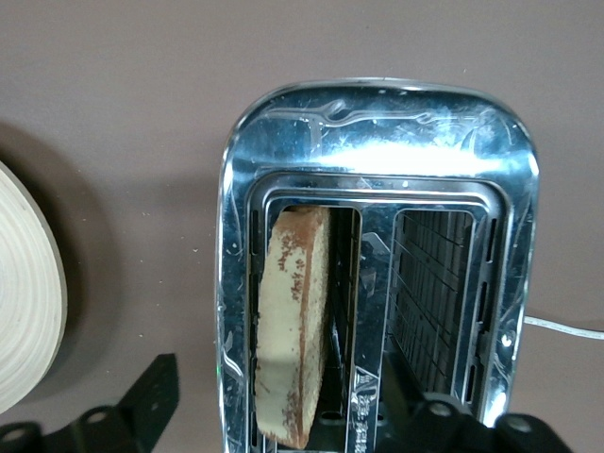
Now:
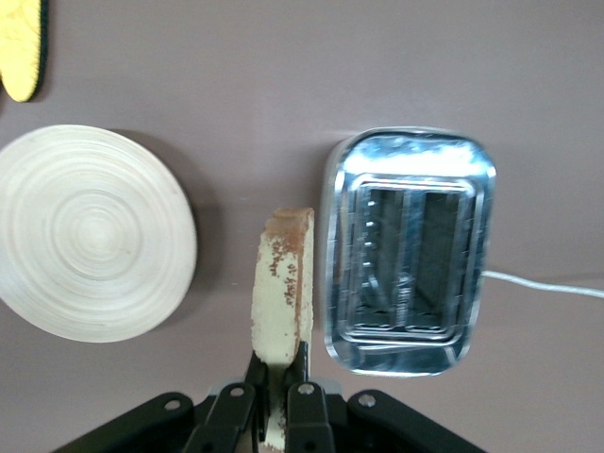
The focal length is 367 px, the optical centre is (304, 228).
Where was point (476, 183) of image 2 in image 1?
[501, 192]
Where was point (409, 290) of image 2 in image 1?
[373, 397]
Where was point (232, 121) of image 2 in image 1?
[119, 98]
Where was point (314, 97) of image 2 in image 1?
[241, 58]
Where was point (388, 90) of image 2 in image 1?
[353, 44]
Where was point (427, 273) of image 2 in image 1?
[415, 339]
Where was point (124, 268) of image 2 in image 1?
out of view
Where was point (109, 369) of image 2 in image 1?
out of view
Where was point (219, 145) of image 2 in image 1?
[103, 135]
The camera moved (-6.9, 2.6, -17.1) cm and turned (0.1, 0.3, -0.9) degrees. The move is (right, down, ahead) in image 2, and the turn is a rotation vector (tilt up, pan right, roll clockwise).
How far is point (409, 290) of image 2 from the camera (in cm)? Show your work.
Match in image 1: (373, 397)
Lens distortion: small
Corrected for the turn = (373, 397) rotated by (-0.1, -0.3, 0.9) degrees = (368, 399)
Disparity in y = 399 - 290 = 109 px
Pixels from centre = 399 - 228 = 171 px
Depth = (focal length × move down - pixels from centre × move ahead) / disparity = (367 × 2.6 - 171 × (-17.1)) / 109 = (954.2 - (-2924.1)) / 109 = 3878.3 / 109 = 35.6 cm
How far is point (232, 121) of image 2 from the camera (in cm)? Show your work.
Match in image 1: (119, 98)
Lens distortion: small
Corrected for the turn = (119, 98) rotated by (-0.1, -0.3, 0.9) degrees = (119, 95)
Disparity in x = 119 - 232 = -113 px
Pixels from centre = 119 - 304 = -185 px
Depth = (focal length × move right - pixels from centre × move ahead) / disparity = (367 × (-6.9) - (-185) × (-17.1)) / (-113) = (-2532.3 - 3163.5) / (-113) = -5695.8 / (-113) = 50.4 cm
